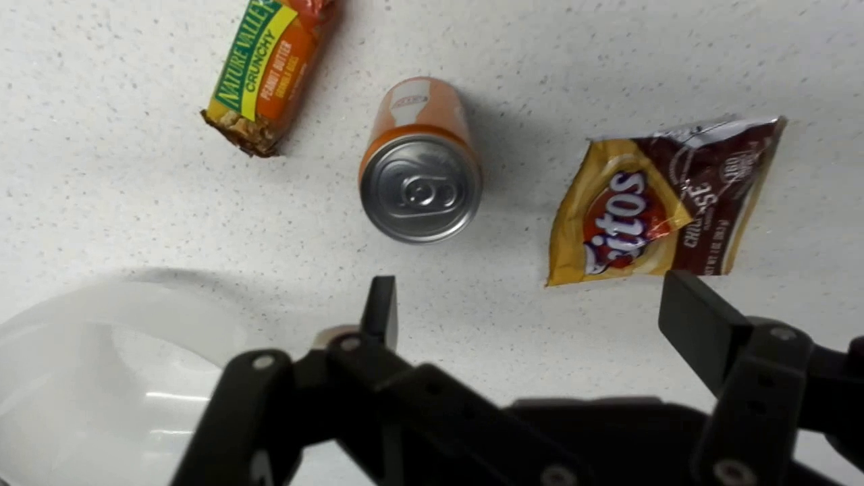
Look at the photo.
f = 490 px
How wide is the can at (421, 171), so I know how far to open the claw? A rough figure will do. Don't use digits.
Five centimetres

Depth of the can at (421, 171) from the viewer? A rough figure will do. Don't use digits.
Twenty centimetres

